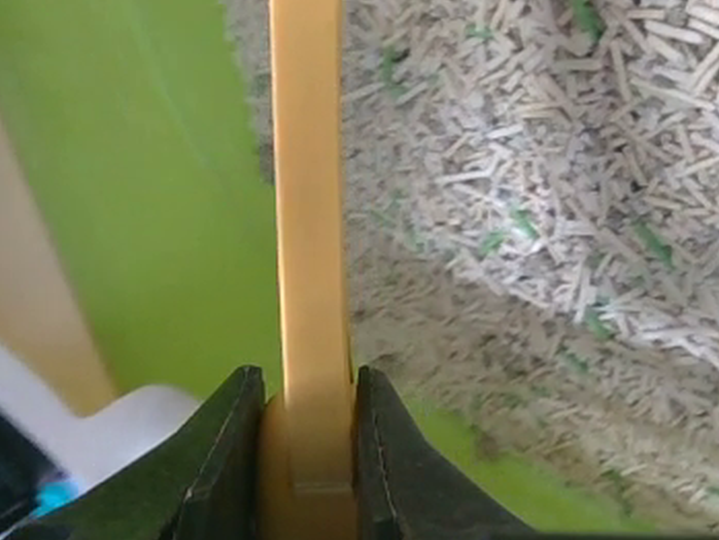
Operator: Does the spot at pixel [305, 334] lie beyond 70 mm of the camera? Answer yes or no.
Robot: Yes
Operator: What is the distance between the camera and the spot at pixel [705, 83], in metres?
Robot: Approximately 0.131 m
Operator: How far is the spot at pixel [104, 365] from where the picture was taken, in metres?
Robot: Approximately 0.207 m
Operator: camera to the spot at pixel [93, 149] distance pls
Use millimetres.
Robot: Approximately 196 mm
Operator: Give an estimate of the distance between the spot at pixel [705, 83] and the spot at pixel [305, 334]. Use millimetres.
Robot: Approximately 76 mm
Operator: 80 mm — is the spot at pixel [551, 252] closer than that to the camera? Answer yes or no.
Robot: No
